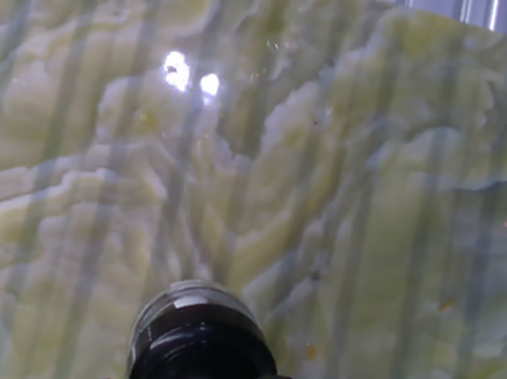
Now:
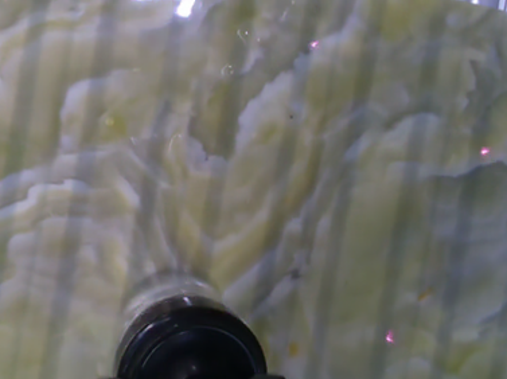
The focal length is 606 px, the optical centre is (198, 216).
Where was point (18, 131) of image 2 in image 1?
[57, 120]
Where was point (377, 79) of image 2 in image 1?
[399, 94]
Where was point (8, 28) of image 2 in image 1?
[57, 28]
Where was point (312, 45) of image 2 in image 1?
[337, 58]
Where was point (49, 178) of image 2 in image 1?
[82, 165]
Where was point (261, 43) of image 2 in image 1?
[289, 54]
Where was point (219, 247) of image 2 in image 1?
[242, 243]
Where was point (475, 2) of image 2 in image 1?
[491, 28]
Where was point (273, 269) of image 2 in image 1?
[294, 269]
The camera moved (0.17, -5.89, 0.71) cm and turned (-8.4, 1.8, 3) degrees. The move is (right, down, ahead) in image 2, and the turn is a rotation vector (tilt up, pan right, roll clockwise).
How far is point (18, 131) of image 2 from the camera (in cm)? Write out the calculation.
In image 1: (57, 120)
Lens distortion: small
Corrected for the turn = (57, 120) rotated by (8.4, -1.8, -3) degrees = (24, 33)
Parallax in y = 33 - 131 = -98 px
Pixels from centre = 33 - 216 = -183 px
Depth = (focal length * move down - pixels from centre * move ahead) / parallax = (606 * (-5.89) - (-183) * 0.71) / (-98) = (-3569.34 - (-129.93)) / (-98) = -3439.41 / (-98) = 35.1 cm
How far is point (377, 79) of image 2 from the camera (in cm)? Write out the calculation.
In image 1: (399, 94)
Lens distortion: small
Corrected for the turn = (399, 94) rotated by (8.4, -1.8, -3) degrees = (377, -11)
Parallax in y = -11 - 79 = -90 px
Pixels from centre = -11 - 216 = -227 px
Depth = (focal length * move down - pixels from centre * move ahead) / parallax = (606 * (-5.89) - (-227) * 0.71) / (-90) = (-3569.34 - (-161.17)) / (-90) = -3408.17 / (-90) = 37.9 cm
